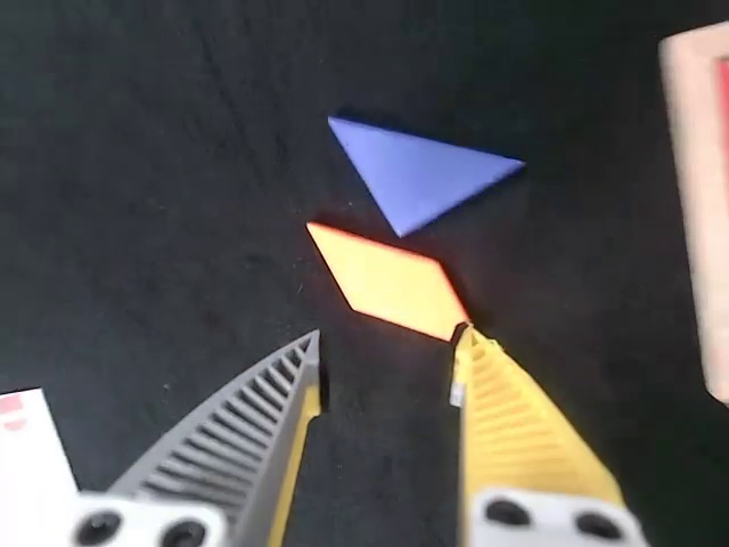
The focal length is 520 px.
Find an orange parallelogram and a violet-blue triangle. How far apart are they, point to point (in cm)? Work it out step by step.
Orange parallelogram: at (393, 284), depth ~ 18.5 cm
Violet-blue triangle: at (422, 171), depth ~ 17.6 cm
Gap across the image ~ 4.0 cm
Depth gap = 18.5 - 17.6 = 0.9 cm
Distance = sqrt(gap across the image**2 + depth gap**2) = sqrt(4.0**2 + 0.9**2) = 4.1 cm
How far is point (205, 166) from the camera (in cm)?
19.4
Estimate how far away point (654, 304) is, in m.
0.178
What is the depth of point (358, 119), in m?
0.181
